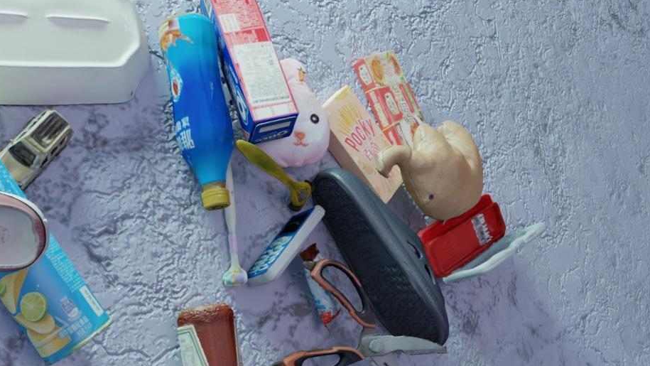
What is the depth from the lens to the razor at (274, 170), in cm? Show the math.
Edge pixels: (240, 139), (301, 209)
Actual size across the view ≈ 10.9 cm
Size in pixels = √((301 − 240)² + (209 − 139)²) = 93 px
Focal length ≈ 650 px
Distance = focal length × actual size / size in pixels = 650 × 10.9 / 93 = 76.2 cm
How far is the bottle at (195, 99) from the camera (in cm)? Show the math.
Edge pixels: (183, 13), (217, 208)
Actual size across the view ≈ 22.2 cm
Size in pixels = √((217 − 183)² + (208 − 13)²) = 198 px
Distance = focal length × actual size / size in pixels = 650 × 22.2 / 198 = 72.9 cm
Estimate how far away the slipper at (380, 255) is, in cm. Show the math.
Edge pixels: (338, 168), (439, 344)
Actual size across the view ≈ 25.7 cm
Size in pixels = √((439 − 338)² + (344 − 168)²) = 203 px
Distance = focal length × actual size / size in pixels = 650 × 25.7 / 203 = 82.3 cm
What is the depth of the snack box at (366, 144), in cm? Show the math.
Edge pixels: (326, 100), (395, 192)
Actual size across the view ≈ 15.9 cm
Size in pixels = √((395 − 326)² + (192 − 100)²) = 115 px
Distance = focal length × actual size / size in pixels = 650 × 15.9 / 115 = 89.9 cm
